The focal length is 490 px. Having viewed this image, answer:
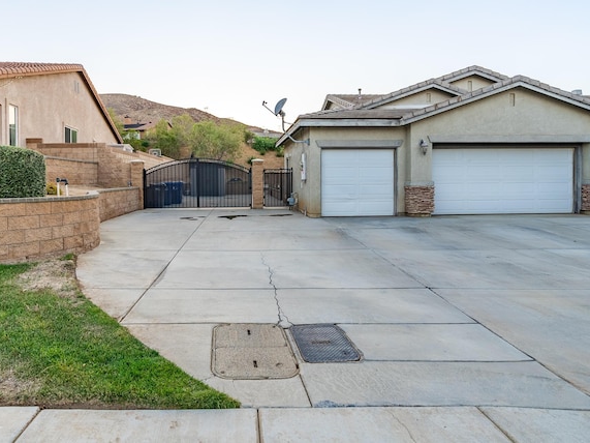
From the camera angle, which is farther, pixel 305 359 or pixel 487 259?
pixel 487 259

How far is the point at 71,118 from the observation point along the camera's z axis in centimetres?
2451

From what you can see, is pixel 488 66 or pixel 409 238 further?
pixel 488 66

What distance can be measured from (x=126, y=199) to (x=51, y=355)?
15553mm

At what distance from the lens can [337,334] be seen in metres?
5.07

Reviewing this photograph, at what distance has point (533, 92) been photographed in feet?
55.5

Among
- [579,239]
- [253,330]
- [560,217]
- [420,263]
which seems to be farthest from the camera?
[560,217]

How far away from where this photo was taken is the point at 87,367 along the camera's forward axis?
155 inches

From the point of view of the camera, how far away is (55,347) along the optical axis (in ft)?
14.2

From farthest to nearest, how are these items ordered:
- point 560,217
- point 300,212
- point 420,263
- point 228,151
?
point 228,151 → point 300,212 → point 560,217 → point 420,263

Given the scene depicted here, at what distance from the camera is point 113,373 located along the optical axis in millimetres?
3844

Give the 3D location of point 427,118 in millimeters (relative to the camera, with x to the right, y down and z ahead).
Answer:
(4560, -3543, 16861)

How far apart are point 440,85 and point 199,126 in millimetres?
33726

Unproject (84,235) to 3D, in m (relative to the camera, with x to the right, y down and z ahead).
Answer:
(-4.04, 0.27, 9.57)

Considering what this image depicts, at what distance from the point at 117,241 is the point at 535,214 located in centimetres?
1414

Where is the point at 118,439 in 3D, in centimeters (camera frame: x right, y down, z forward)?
(-106, 131, 299)

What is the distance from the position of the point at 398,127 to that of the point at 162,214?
9.26 meters

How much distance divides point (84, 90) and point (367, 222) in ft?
60.3

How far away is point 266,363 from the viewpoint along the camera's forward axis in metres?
4.27

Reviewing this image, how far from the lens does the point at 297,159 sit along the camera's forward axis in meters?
20.7

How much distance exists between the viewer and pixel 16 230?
26.6ft

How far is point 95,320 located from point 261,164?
16710 mm

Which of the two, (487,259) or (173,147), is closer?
(487,259)
